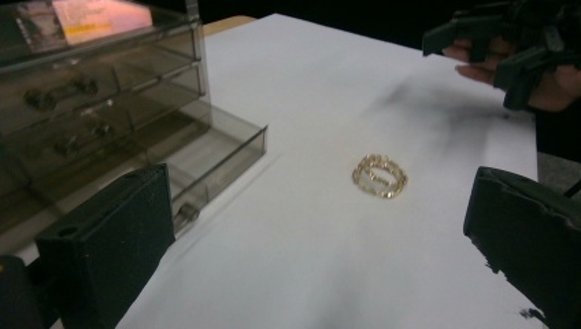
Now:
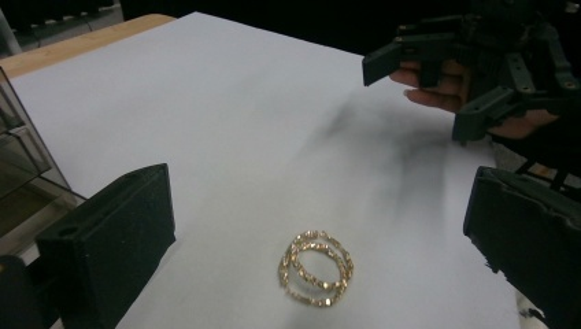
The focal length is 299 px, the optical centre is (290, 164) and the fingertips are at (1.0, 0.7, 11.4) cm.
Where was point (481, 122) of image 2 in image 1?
[517, 74]
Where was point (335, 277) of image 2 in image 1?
[394, 181]
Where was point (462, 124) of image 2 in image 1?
[501, 73]
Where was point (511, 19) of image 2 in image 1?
[551, 2]
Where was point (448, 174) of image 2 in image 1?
[491, 137]
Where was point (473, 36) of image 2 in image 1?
[517, 14]
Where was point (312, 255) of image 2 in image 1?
[377, 168]
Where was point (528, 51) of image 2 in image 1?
[563, 27]
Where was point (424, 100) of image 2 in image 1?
[472, 74]
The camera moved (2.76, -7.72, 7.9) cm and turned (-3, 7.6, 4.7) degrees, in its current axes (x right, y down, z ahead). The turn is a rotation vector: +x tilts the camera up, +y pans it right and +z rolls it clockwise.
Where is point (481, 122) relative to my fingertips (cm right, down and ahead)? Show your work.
Match in image 1: (517, 74)
Lens distortion: small
Corrected for the turn = (517, 74) rotated by (3, -7.6, -4.7) degrees = (455, 49)
Parallax in y = 49 - 122 = -73 px
Pixels from centre = 49 - 164 = -115 px
Depth = (focal length × move down - pixels from centre × move ahead) / parallax = (299 × (-7.72) - (-115) × 7.9) / (-73) = (-2308.28 - (-908.5)) / (-73) = -1399.78 / (-73) = 19.2 cm
Right of the camera = (x - centre x) × depth / focal length = (481 - 290) × 19.2 / 299 = 12.3 cm
Down from the camera = (y - centre y) × depth / focal length = (122 - 164) × 19.2 / 299 = -2.7 cm
Offset = (right, down, depth) - fingertips = (12.3, -2.7, 19.2) - (1.0, 0.7, 11.4) = (11.3, -3.4, 7.8) cm
Is that point where the fingertips would close? no
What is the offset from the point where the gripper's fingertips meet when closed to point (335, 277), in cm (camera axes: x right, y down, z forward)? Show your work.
Match in image 1: (394, 181)
Lens distortion: small
Corrected for the turn = (394, 181) rotated by (3, -7.6, -4.7) degrees = (352, 158)
Parallax in y = 158 - 277 = -119 px
Pixels from centre = 158 - 164 = -6 px
Depth = (focal length × move down - pixels from centre × move ahead) / parallax = (299 × (-7.72) - (-6) × 7.9) / (-119) = (-2308.28 - (-47.4)) / (-119) = -2260.88 / (-119) = 19.0 cm
Right of the camera = (x - centre x) × depth / focal length = (335 - 290) × 19.0 / 299 = 2.9 cm
Down from the camera = (y - centre y) × depth / focal length = (277 - 164) × 19.0 / 299 = 7.2 cm
Offset = (right, down, depth) - fingertips = (2.9, 7.2, 19.0) - (1.0, 0.7, 11.4) = (1.9, 6.5, 7.6) cm
Is that point where the fingertips would close? no
